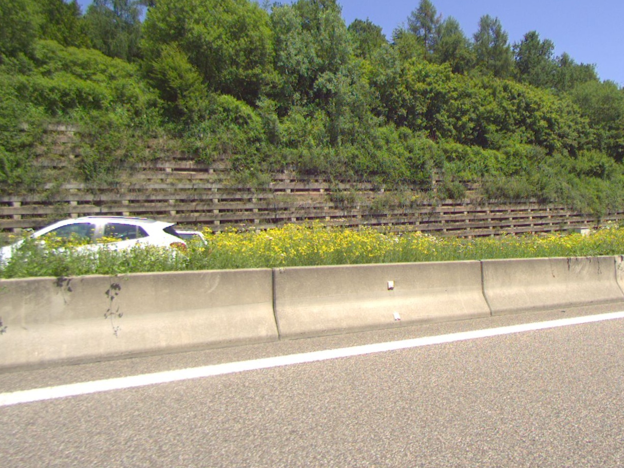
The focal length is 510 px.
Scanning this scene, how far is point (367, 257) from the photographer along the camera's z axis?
7.63 m

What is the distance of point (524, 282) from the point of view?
8286mm

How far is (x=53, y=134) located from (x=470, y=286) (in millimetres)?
25051

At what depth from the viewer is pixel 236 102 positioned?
3116 centimetres

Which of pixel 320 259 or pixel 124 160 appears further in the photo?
pixel 124 160

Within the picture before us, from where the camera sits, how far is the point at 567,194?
43576 mm

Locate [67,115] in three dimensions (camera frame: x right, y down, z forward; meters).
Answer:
(-12.66, -5.93, 26.99)

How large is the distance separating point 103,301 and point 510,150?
41174 millimetres

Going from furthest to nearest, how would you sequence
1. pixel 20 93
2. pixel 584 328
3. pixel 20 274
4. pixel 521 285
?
1. pixel 20 93
2. pixel 521 285
3. pixel 584 328
4. pixel 20 274

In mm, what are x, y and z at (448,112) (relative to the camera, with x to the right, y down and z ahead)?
(12600, -10796, 45597)

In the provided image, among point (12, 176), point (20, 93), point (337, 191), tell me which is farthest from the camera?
point (337, 191)

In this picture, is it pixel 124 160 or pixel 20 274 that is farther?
pixel 124 160

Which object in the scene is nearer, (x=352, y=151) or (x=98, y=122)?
(x=98, y=122)

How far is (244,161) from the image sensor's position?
30729 millimetres

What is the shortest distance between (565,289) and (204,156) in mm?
24195

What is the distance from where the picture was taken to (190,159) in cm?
2949

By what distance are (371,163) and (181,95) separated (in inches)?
516

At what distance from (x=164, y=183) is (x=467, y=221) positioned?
22254 mm

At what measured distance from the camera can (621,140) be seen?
52887 millimetres

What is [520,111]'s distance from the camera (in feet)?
162

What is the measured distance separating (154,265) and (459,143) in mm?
37003

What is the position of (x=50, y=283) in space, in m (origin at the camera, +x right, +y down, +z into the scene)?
(-2.58, 0.47, 5.24)

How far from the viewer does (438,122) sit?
47.4m
